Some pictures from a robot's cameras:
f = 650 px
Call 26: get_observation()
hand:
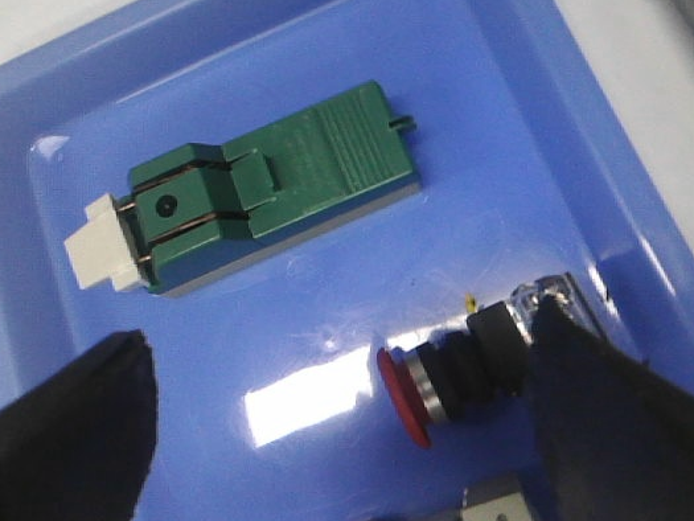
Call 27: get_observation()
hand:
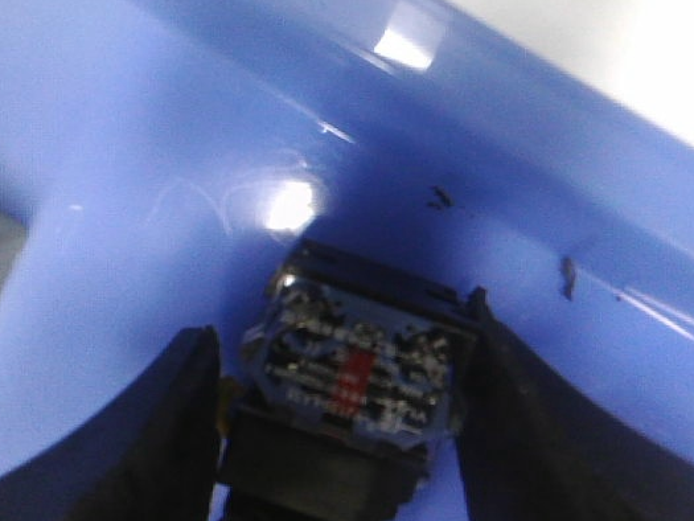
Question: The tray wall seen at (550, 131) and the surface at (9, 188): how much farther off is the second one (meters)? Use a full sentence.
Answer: Compared with the tray wall seen at (550, 131), the surface at (9, 188) is farther from the lens by 0.03 metres.

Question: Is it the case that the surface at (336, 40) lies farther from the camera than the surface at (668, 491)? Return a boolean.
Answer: True

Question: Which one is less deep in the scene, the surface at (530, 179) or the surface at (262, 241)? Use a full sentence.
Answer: Comparing the surface at (530, 179) and the surface at (262, 241), the smaller distance from the camera belongs to the surface at (530, 179).

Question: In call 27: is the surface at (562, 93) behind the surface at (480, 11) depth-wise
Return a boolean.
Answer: False

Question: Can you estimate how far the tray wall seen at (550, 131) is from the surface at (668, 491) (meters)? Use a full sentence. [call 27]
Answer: Measured in 3D, the distance from the surface at (668, 491) to the tray wall seen at (550, 131) is 0.05 metres.

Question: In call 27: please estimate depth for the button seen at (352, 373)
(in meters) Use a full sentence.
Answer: By my estimate, the button seen at (352, 373) is 0.11 metres from the camera.

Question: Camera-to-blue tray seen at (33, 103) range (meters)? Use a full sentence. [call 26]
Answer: Looking through the camera, the blue tray seen at (33, 103) is about 0.29 metres away.

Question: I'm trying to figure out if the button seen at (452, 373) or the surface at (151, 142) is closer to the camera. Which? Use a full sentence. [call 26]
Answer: Measured from the camera, the closer of the button seen at (452, 373) and the surface at (151, 142) is the button seen at (452, 373).

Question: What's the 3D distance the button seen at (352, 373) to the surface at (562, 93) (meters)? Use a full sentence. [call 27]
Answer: The button seen at (352, 373) and the surface at (562, 93) sit about 0.05 metres from each other.

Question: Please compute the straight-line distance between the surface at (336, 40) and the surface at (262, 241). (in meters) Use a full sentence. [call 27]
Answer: The estimated distance from the surface at (262, 241) to the surface at (336, 40) is 0.05 metres.

